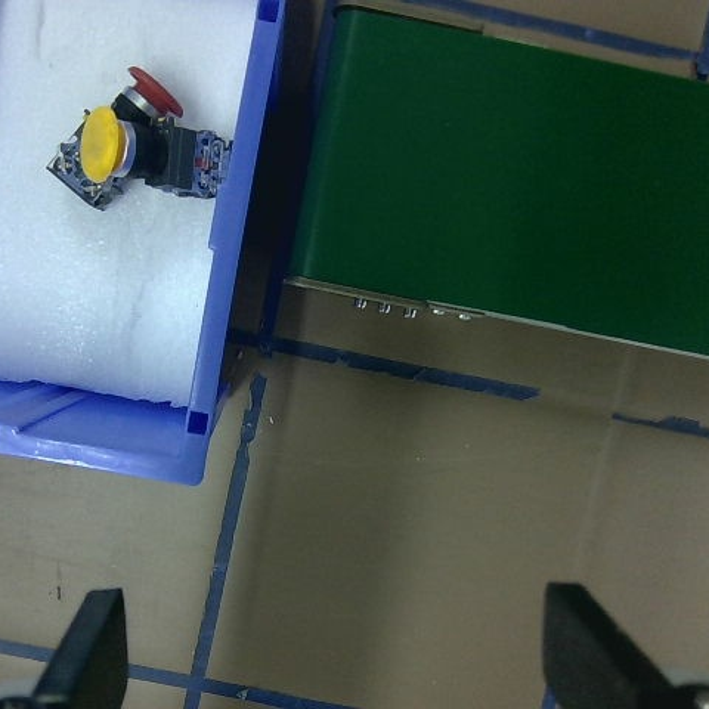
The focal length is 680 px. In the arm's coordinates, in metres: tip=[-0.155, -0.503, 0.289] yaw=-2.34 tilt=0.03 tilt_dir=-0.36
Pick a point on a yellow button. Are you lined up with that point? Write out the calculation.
Yellow button: at (102, 133)
Spot straight below the gripper: (301, 412)
Error right in the image ≈ -0.107 m
Error up in the image ≈ 0.162 m
Image right, in the arm's axes = (cos(yaw), sin(yaw)) = (cos(-2.34), sin(-2.34)) = (-0.696, -0.718)
Image up, in the arm's axes = (-sin(yaw), cos(yaw)) = (0.718, -0.696)
Move = error right · image right + error up · image up = -0.107 · (-0.696, -0.718) + 0.162 · (0.718, -0.696) = (0.191, -0.036) m
Target = tip + move = (-0.155, -0.503) + (0.191, -0.036) = (0.036, -0.539) m
Length of the move = √(0.191² + (-0.036)²) = 0.194 m
Lined up (within 0.02 m)? 0.194 ≥ 0.02, so no
